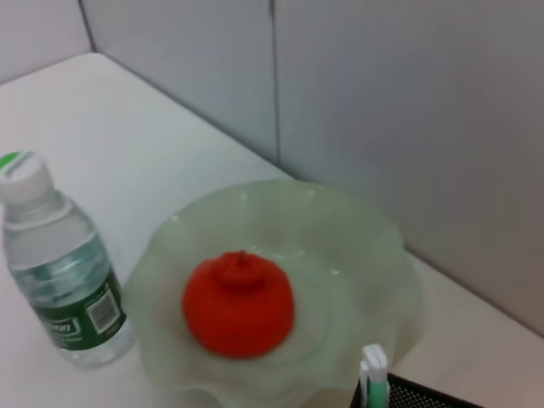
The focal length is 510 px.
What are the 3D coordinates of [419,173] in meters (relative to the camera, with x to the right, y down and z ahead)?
(0.116, -0.026, 0.421)

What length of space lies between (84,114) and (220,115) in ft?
0.604

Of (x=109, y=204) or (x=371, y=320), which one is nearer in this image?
(x=371, y=320)

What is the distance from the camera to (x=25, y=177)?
11.46 inches

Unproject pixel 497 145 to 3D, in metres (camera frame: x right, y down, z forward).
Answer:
(0.151, -0.041, 0.357)

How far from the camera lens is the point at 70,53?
77.8cm

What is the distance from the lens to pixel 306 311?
1.395 ft

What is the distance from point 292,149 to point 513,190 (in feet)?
0.765

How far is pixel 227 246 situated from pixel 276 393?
0.443ft

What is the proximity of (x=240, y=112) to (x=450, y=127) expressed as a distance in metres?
0.266

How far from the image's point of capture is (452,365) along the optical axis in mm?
391

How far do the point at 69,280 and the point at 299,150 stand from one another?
27.2cm

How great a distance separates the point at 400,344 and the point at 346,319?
6.0 centimetres

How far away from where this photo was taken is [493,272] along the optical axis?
0.418 metres

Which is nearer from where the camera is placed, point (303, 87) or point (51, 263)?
point (51, 263)

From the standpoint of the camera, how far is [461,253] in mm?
433

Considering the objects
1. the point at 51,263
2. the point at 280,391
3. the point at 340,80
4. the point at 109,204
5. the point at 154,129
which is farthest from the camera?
the point at 154,129

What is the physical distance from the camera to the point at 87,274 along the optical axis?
0.340 meters

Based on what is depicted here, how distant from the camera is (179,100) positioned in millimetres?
675

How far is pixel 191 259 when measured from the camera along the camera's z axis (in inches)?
17.04

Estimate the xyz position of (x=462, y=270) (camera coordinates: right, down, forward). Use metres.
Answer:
(0.157, 0.056, 0.441)

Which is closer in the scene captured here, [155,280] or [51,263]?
[51,263]

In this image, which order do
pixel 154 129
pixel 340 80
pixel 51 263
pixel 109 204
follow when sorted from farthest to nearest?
pixel 154 129, pixel 109 204, pixel 340 80, pixel 51 263
